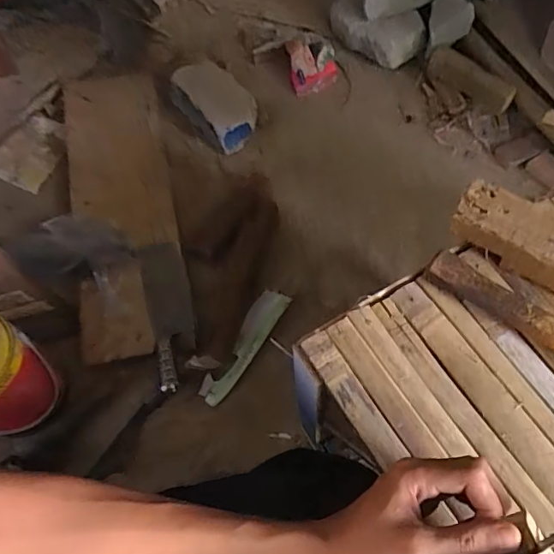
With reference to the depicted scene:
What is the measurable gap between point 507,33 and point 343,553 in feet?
3.779

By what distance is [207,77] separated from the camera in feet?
3.534

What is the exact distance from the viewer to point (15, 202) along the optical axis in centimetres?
107.3

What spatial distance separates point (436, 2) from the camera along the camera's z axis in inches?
41.55

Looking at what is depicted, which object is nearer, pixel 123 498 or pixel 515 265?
pixel 123 498

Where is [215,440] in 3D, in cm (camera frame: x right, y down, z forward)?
(-10.0, 27.8, 77.2)

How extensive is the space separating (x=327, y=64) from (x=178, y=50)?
360 mm

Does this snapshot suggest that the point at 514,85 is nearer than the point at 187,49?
Yes

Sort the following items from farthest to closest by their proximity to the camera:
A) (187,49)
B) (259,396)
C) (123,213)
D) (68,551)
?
(187,49) > (123,213) > (259,396) > (68,551)

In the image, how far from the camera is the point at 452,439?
338 mm

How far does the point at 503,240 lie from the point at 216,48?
3.093ft

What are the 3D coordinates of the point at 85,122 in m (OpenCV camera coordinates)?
(-0.373, -0.287, 1.116)

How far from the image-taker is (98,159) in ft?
3.475

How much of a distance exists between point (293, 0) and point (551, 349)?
1.272 meters

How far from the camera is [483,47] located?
102.7 centimetres

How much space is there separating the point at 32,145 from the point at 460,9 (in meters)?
0.896

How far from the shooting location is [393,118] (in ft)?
3.525

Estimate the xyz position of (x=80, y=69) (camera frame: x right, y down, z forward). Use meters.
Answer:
(-0.409, -0.418, 1.223)

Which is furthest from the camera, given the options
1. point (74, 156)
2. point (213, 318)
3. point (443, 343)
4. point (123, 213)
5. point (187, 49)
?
point (187, 49)

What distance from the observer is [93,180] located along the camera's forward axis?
1033 mm

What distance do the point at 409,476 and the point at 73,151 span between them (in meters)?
1.008

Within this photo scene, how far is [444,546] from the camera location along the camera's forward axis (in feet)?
0.772

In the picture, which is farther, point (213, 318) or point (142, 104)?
point (142, 104)
